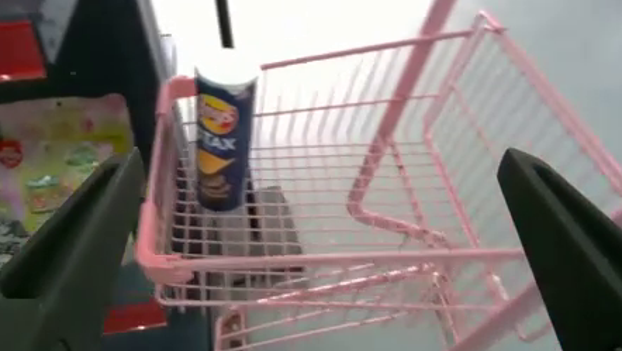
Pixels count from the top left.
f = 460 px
Would you say the surface at <165, 175> sits under 1 m away from the camera? True or false? Answer: True
distance the white lid at pixel <227, 65> and the surface at <10, 168>
[m] Answer: 0.320 m
How far does the camera sit from the surface at <44, 124> (m)? Answer: 0.601 m
